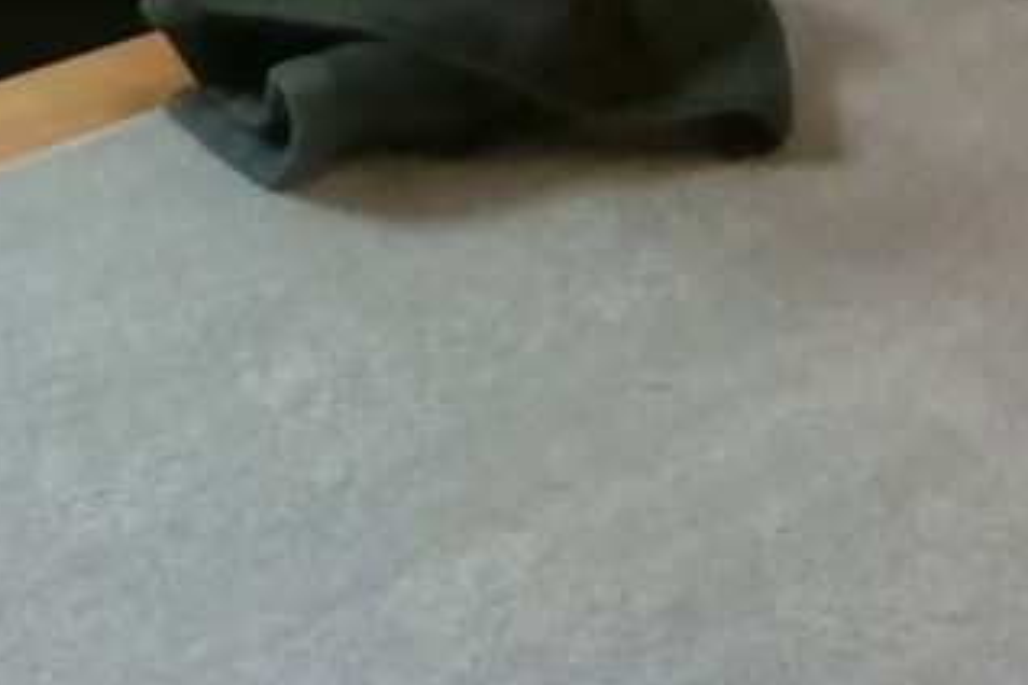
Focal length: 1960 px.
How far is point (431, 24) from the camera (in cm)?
69.0
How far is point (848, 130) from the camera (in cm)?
74.9
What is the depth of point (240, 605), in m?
0.554
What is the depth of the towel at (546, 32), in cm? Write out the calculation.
True size ~ 22.6 cm
Edges: (183, 61), (776, 14)
Apparent size = sqrt((776 - 183)**2 + (61 - 14)**2) = 595 px
Depth = focal length * true size / apparent size = 1960 * 22.6 / 595 = 74.4 cm
